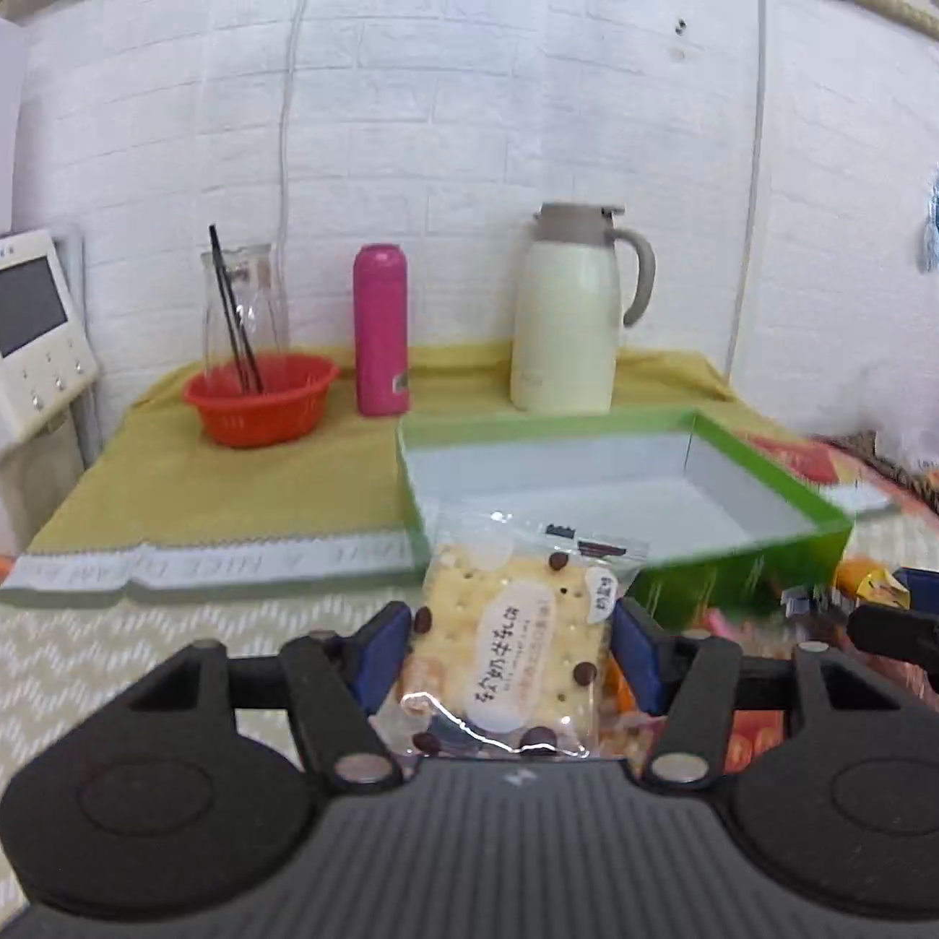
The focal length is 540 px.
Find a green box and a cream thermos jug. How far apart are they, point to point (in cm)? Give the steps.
Green box: at (730, 529), depth ≈ 43.5 cm
Cream thermos jug: at (570, 318), depth ≈ 60.2 cm
Difference in the image plane ≈ 26.0 cm
Depth difference = 60.2 - 43.5 = 16.7 cm
Straight-line distance = √(difference in the image plane² + depth difference²) = √(26.0² + 16.7²) = 30.9 cm
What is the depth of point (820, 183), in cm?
71.5
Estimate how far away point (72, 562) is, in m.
0.31
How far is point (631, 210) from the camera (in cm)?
67.3
